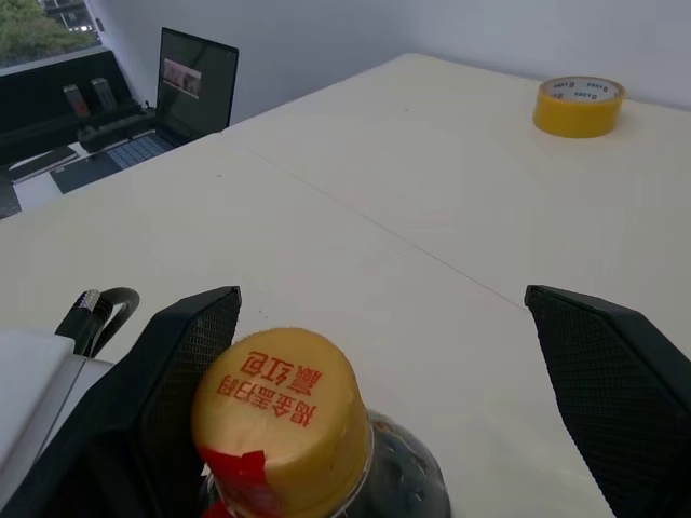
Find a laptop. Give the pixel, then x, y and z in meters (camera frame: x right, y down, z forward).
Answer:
(194,86), at (-0.301, -0.359, 0.872)

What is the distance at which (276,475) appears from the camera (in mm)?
63

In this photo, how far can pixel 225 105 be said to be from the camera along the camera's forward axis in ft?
2.740

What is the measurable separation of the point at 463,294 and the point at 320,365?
275 millimetres

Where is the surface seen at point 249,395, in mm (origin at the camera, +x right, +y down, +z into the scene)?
(-15, 23, 70)

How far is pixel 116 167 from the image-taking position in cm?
81.7

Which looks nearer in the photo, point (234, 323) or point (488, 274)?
point (234, 323)

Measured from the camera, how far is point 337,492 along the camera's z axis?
0.076 meters

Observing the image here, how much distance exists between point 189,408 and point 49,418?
44 millimetres

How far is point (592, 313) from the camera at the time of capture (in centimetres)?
7.8

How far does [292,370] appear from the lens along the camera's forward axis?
0.074m

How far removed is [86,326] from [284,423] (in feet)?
0.368

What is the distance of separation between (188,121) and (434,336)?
0.795m

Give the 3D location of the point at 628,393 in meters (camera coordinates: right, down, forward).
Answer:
(0.046, 0.021, 0.067)

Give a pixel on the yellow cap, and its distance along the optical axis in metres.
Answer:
(282, 416), 0.067 metres

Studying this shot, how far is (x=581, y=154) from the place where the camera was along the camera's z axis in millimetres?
472

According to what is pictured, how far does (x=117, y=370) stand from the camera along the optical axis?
2.53 inches

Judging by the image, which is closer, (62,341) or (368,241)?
(62,341)

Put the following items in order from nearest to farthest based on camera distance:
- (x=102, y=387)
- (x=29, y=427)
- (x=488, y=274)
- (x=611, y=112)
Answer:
(x=102, y=387)
(x=29, y=427)
(x=488, y=274)
(x=611, y=112)
